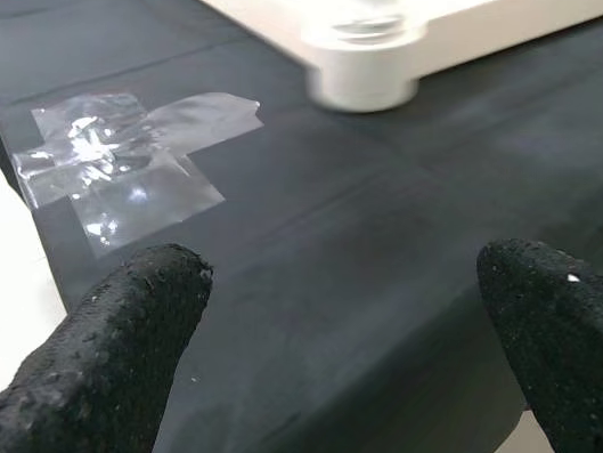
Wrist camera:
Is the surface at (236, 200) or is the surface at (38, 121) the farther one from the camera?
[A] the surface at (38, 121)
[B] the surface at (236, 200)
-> A
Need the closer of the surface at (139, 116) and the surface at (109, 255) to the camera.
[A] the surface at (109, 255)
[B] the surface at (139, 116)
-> A
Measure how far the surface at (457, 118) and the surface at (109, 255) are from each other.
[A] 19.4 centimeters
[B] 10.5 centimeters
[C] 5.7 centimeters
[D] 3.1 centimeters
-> A
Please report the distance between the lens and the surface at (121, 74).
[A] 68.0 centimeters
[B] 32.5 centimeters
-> B
